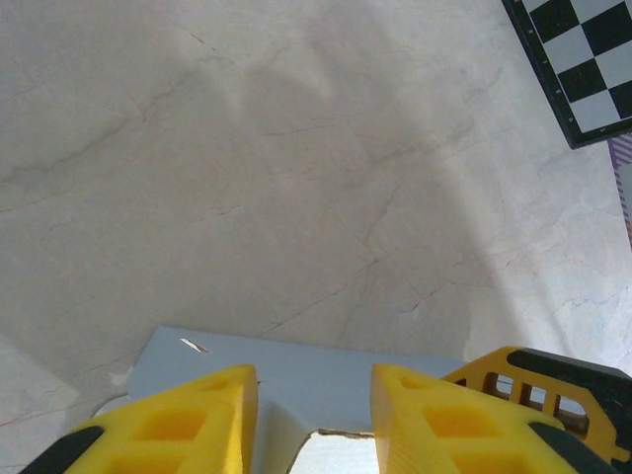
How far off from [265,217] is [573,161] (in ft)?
1.479

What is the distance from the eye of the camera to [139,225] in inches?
8.56

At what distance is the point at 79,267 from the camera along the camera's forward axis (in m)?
0.200

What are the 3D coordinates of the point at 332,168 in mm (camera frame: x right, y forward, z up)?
(17, 293, 53)

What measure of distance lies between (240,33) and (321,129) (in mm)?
87

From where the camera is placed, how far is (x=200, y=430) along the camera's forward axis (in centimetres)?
6.2

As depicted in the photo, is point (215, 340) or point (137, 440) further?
point (215, 340)

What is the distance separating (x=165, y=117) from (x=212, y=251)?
86 millimetres

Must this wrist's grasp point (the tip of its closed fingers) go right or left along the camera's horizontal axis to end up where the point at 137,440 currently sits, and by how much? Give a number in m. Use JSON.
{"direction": "left", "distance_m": 0.028}

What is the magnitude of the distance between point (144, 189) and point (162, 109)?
0.051 meters

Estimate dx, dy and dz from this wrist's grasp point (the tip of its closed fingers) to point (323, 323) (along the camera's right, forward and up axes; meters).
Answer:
(0.008, 0.179, -0.024)

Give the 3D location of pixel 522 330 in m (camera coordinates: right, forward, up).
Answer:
(0.217, 0.393, -0.094)

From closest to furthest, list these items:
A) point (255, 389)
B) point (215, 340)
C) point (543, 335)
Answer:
point (255, 389) < point (215, 340) < point (543, 335)

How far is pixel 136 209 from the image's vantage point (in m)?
0.218

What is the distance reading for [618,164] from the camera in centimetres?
60.4

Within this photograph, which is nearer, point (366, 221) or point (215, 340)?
point (215, 340)

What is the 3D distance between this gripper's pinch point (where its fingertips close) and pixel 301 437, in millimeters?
12

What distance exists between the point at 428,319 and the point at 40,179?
0.286m

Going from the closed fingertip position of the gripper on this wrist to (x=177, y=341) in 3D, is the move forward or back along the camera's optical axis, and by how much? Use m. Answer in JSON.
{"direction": "forward", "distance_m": 0.117}

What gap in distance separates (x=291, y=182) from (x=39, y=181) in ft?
0.485

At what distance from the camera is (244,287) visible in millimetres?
245

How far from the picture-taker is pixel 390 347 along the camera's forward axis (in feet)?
0.985

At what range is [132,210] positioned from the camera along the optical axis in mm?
217

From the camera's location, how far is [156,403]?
71mm

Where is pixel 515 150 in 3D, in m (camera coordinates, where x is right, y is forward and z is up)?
(0.230, 0.430, 0.098)

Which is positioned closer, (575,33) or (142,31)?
(142,31)

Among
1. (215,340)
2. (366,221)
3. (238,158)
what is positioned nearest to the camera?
(215,340)
